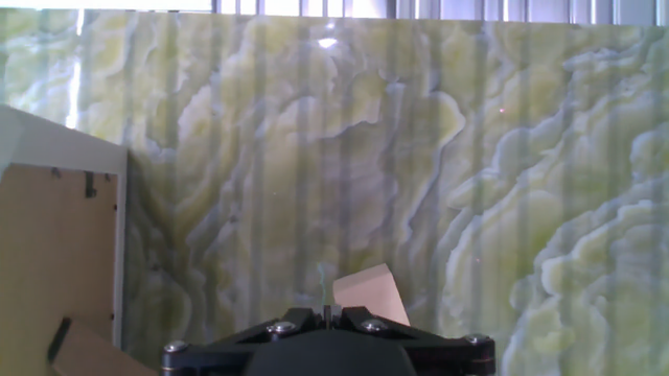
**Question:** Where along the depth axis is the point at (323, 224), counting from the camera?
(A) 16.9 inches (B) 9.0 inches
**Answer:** (A) 16.9 inches

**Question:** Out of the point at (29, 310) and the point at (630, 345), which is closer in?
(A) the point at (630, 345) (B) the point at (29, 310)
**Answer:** (B) the point at (29, 310)

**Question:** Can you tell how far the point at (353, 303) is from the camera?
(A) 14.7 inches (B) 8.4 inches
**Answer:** (A) 14.7 inches

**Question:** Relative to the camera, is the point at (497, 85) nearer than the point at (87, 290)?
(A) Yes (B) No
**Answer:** (B) No

